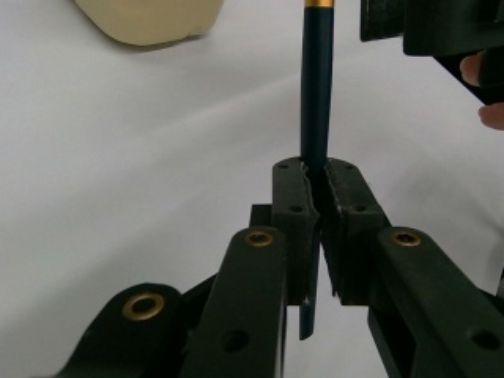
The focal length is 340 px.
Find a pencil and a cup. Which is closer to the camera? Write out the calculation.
Pencil: pixel (315, 95), depth ≈ 8.4 cm
Cup: pixel (150, 19), depth ≈ 19.3 cm
Depths: 8.4 < 19.3
Answer: pencil
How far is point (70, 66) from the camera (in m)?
0.18
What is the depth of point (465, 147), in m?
0.35
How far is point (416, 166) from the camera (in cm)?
28.7
